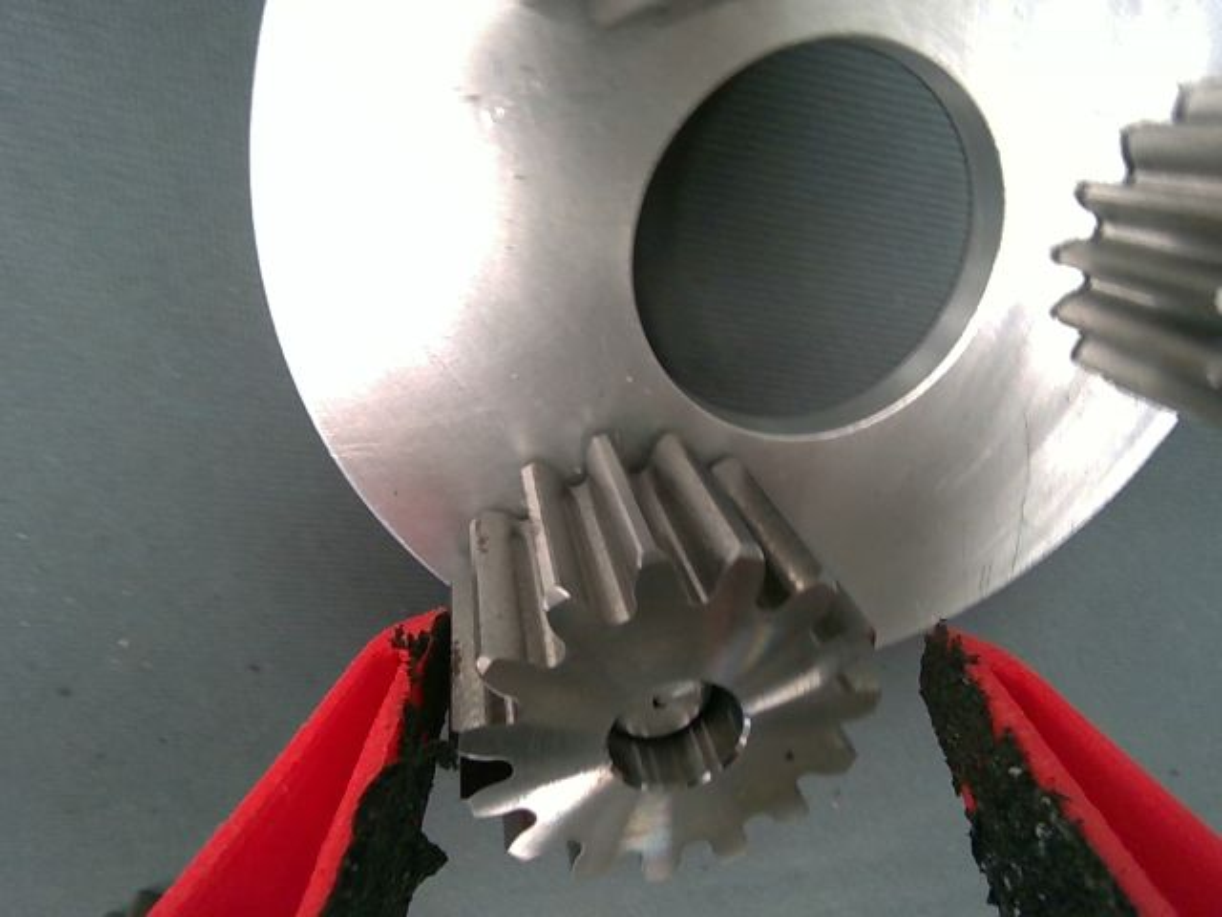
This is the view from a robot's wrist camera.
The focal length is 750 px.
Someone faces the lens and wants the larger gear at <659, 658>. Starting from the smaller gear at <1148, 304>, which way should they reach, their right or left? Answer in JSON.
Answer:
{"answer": "right"}
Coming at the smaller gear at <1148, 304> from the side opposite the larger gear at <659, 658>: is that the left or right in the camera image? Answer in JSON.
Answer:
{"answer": "right"}
